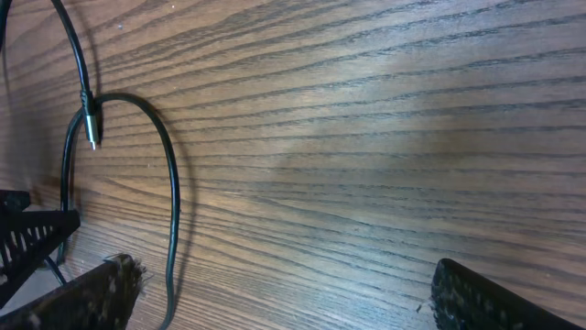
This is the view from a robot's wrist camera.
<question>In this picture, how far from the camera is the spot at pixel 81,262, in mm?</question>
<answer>Close to 270 mm.</answer>
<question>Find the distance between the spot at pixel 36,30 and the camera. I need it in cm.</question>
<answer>Roughly 22.0 cm.</answer>
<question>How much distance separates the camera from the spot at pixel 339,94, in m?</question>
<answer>I'd say 0.146 m.</answer>
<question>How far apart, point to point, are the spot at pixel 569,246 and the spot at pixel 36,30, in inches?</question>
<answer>About 13.7 in apart.</answer>
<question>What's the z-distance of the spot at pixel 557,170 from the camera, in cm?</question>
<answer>I'd estimate 11.9 cm.</answer>
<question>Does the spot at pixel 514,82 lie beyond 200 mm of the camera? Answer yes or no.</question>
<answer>No.</answer>
